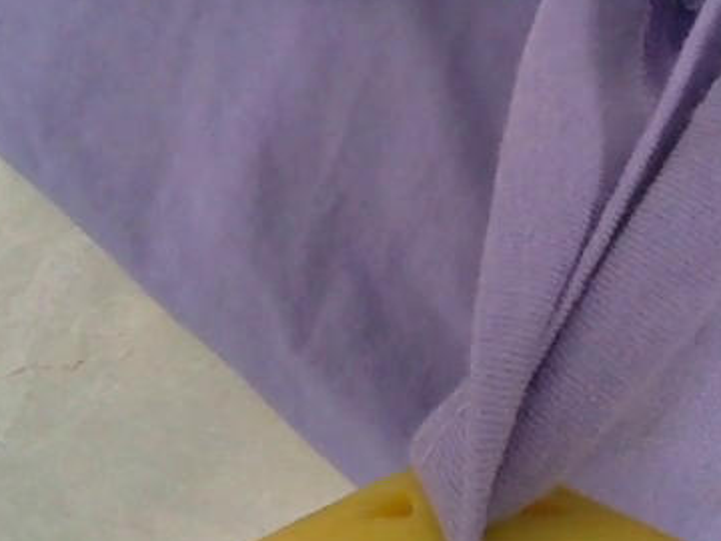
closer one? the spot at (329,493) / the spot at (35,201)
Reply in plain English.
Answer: Looks like the spot at (329,493).
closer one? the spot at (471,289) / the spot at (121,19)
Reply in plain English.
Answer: Looks like the spot at (471,289).
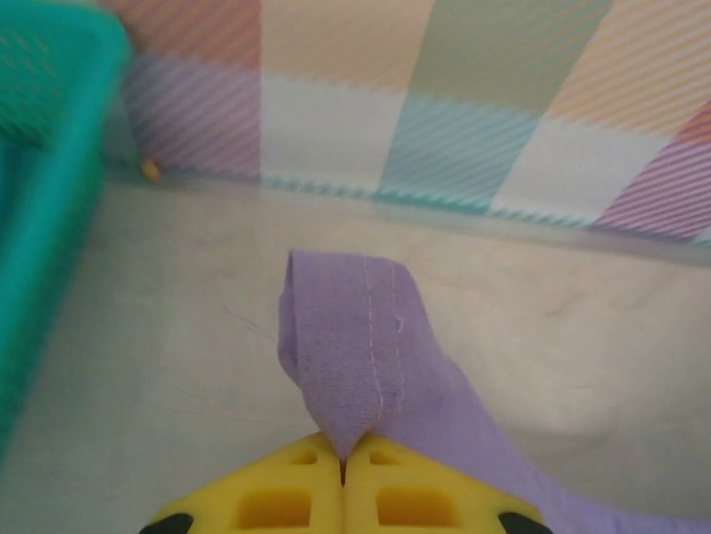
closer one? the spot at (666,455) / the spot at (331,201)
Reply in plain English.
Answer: Looks like the spot at (666,455).
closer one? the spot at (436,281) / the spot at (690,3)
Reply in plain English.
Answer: Looks like the spot at (690,3).
